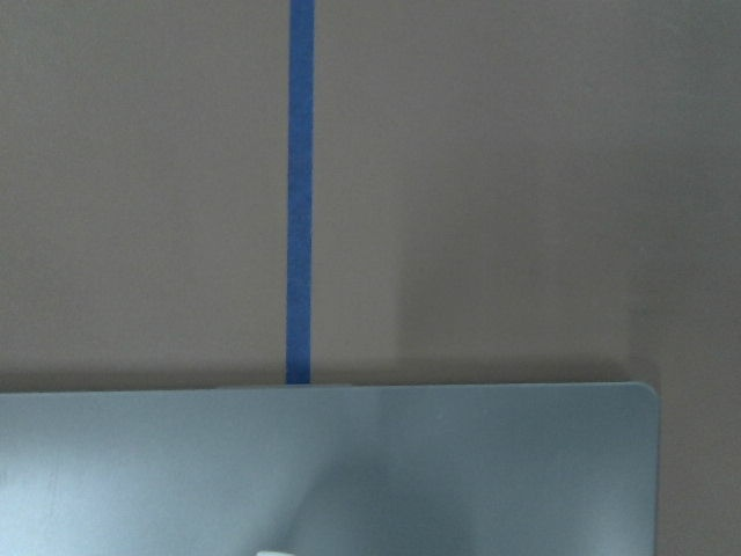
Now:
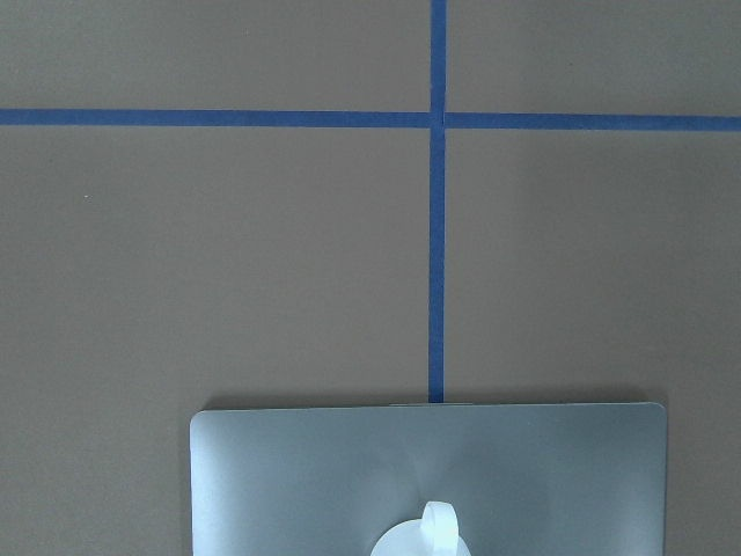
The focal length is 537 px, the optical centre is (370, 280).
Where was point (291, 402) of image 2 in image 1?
[61, 382]
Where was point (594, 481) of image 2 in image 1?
[547, 506]
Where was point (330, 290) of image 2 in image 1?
[126, 200]
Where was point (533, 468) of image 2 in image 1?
[450, 487]
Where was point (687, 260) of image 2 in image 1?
[687, 164]
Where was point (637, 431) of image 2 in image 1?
[613, 427]
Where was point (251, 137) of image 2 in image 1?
out of view
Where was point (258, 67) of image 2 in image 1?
out of view
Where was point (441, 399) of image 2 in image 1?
[307, 377]
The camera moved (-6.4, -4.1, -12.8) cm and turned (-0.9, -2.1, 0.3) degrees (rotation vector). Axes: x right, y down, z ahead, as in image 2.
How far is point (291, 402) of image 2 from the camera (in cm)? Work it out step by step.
Match in image 1: (61, 382)
Lens distortion: small
Without the rotation = (61, 382) rotated by (0.9, 2.1, -0.3) degrees = (88, 373)
Disparity in x = 88 - 291 = -203 px
Pixels from centre = 88 - 370 = -282 px
Depth = (focal length · move right - pixels from centre · move ahead) / disparity = (537 · (-6.4) - (-282) · (-12.8)) / (-203) = (-3436.8 - 3609.6) / (-203) = -7046.4 / (-203) = 34.7 cm
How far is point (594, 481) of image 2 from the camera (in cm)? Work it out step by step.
Match in image 1: (547, 506)
Lens distortion: small
Without the rotation = (547, 506) rotated by (0.9, 2.1, -0.3) degrees = (569, 498)
Disparity in x = 569 - 594 = -25 px
Pixels from centre = 569 - 370 = 199 px
Depth = (focal length · move right - pixels from centre · move ahead) / disparity = (537 · (-6.4) - 199 · (-12.8)) / (-25) = (-3436.8 - (-2547.2)) / (-25) = -889.6 / (-25) = 35.6 cm
